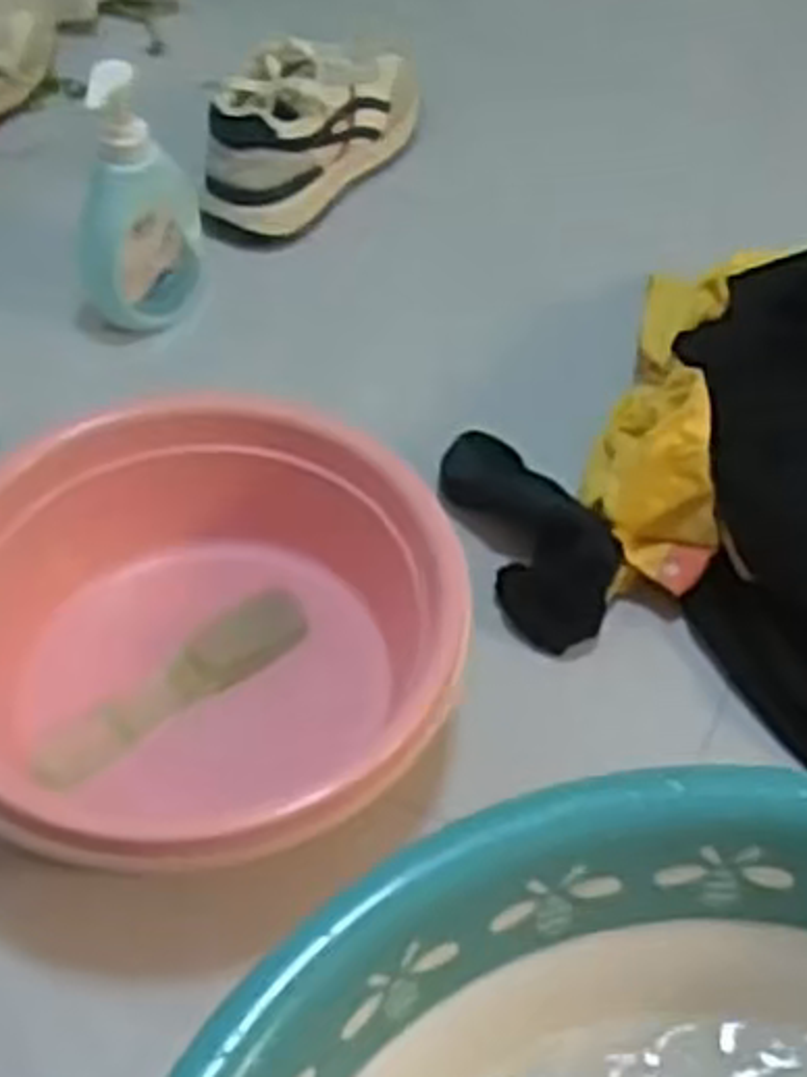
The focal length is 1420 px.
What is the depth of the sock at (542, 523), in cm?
98.9
